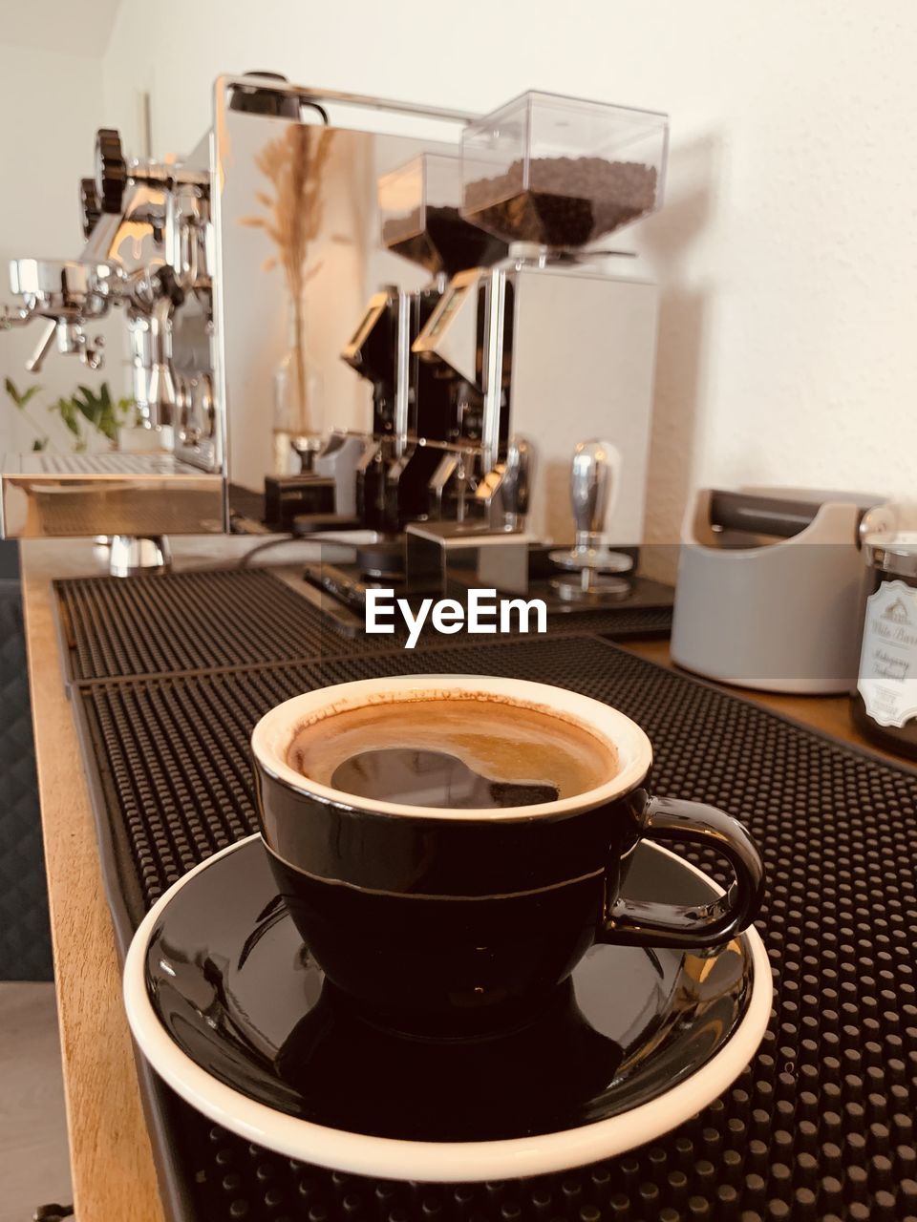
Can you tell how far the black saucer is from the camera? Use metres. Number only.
0.358

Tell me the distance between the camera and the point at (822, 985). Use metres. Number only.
0.415

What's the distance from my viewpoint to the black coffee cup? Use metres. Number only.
0.361

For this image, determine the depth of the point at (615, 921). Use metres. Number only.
0.383

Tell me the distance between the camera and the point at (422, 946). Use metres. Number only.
0.366

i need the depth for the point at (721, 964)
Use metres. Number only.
0.385

